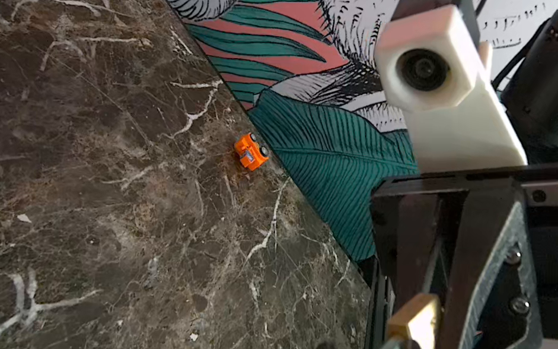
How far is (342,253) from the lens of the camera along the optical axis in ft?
2.212

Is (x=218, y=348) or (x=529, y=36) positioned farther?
(x=529, y=36)

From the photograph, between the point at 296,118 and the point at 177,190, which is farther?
the point at 296,118

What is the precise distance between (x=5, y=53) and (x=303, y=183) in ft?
1.575

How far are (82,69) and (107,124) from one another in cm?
5.9

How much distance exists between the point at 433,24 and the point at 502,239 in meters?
0.079

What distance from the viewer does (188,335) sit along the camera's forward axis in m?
0.380

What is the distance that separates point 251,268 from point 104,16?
1.034 feet

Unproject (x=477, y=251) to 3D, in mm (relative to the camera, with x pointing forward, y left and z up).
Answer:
(137, -72, -26)

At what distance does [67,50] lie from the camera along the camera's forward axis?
43.0 cm

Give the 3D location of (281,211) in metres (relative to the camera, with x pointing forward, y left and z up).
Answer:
(0.591, -0.008, -0.046)

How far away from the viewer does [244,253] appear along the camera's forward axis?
488mm

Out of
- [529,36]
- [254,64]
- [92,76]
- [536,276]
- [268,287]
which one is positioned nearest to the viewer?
[536,276]

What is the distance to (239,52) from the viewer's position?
700mm

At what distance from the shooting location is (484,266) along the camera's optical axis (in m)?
0.132

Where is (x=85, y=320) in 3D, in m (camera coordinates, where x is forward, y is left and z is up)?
(0.325, 0.129, -0.092)

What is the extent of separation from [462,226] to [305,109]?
22.46 inches

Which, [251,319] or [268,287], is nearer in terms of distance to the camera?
[251,319]

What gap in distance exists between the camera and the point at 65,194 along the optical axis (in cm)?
35.7

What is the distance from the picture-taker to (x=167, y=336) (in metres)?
0.366

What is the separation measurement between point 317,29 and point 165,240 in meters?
0.401

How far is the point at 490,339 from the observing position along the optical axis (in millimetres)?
148

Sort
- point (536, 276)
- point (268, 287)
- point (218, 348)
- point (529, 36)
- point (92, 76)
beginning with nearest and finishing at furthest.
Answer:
point (536, 276)
point (218, 348)
point (92, 76)
point (268, 287)
point (529, 36)
